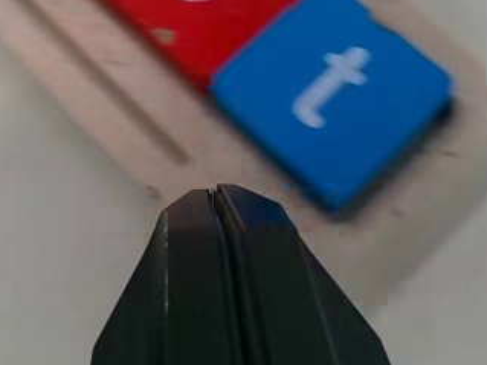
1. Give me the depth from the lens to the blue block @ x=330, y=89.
around 110 mm
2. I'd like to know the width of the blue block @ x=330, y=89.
around 34 mm
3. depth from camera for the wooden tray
around 117 mm
